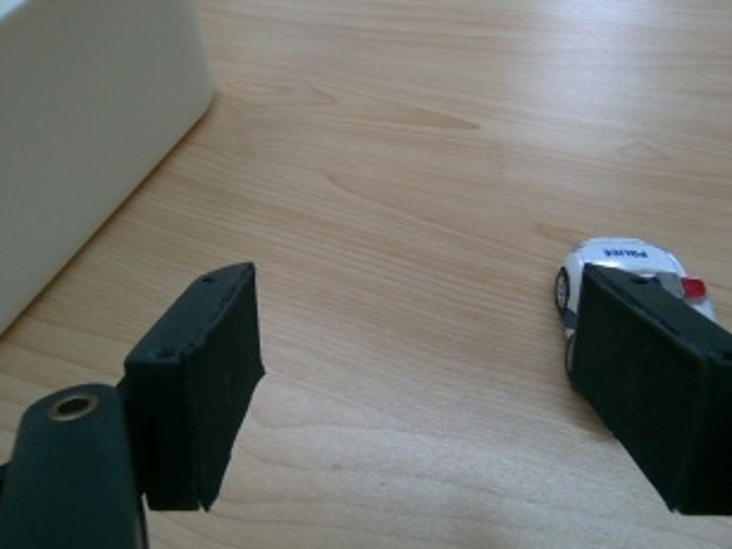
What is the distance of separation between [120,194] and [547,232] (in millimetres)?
177

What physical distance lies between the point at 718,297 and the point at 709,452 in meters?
0.14

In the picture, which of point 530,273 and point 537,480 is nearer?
point 537,480

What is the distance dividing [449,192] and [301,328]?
87 millimetres

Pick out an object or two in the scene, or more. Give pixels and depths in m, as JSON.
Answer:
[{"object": "white plastic tub", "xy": [10, 163], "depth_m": 0.163}, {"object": "small white toy police car", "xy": [625, 251], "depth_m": 0.177}]

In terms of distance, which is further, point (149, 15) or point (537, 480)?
point (149, 15)

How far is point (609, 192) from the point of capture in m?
0.22

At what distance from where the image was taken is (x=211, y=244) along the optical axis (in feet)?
0.70

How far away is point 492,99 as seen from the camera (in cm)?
25.5

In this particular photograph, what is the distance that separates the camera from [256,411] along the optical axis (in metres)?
0.17

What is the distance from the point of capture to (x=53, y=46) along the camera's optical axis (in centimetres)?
16.0

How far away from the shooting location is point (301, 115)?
0.839ft

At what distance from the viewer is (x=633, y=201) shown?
0.21m

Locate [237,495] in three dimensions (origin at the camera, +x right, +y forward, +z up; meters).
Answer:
(-0.039, 0.158, -0.067)

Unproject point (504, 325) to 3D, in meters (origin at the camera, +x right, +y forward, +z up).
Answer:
(0.049, 0.185, -0.018)

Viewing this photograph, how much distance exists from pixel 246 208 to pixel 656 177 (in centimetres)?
17.7

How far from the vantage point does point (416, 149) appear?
0.24m
